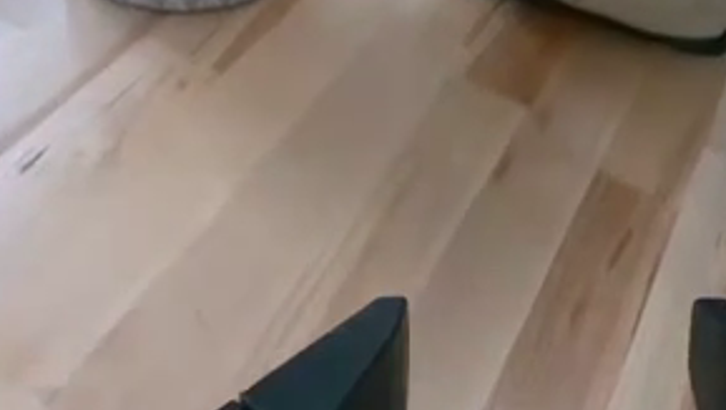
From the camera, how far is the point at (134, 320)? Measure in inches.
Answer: 12 in
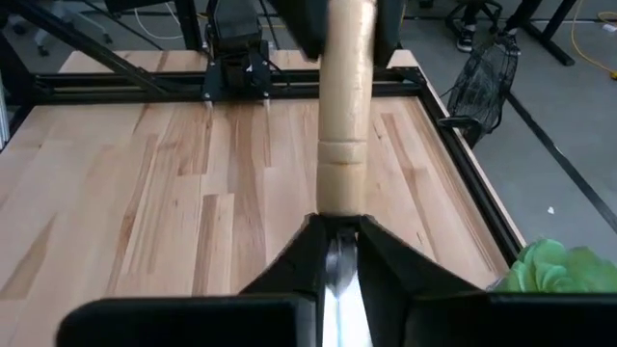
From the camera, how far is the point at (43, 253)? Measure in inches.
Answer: 15 in
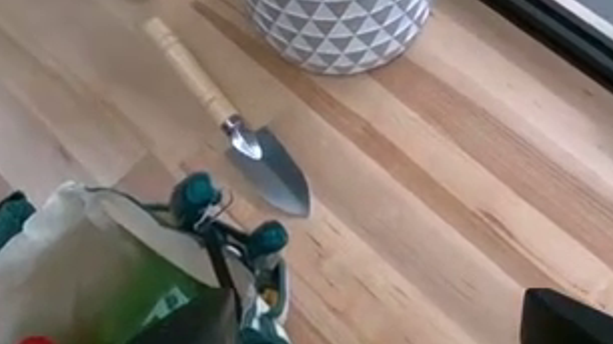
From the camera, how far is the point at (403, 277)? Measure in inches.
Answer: 15 in
